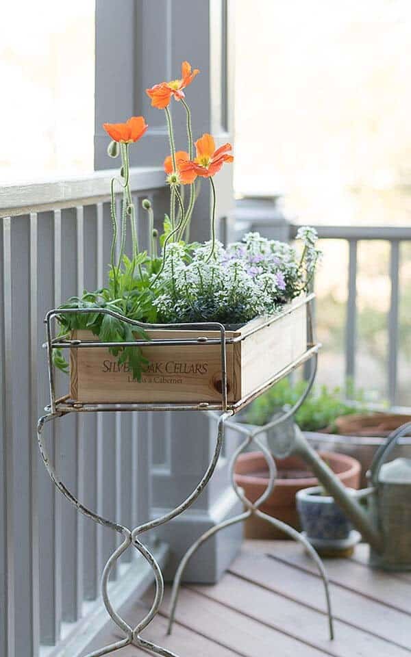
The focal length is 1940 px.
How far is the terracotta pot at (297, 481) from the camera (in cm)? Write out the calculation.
Edges: (235, 482), (360, 482)
Real size ≈ 35.2 cm
Size in pixels = 360 - 235 = 125 px
Distance from the camera = focal length × real size / size in pixels = 1940 × 35.2 / 125 = 546.3 cm
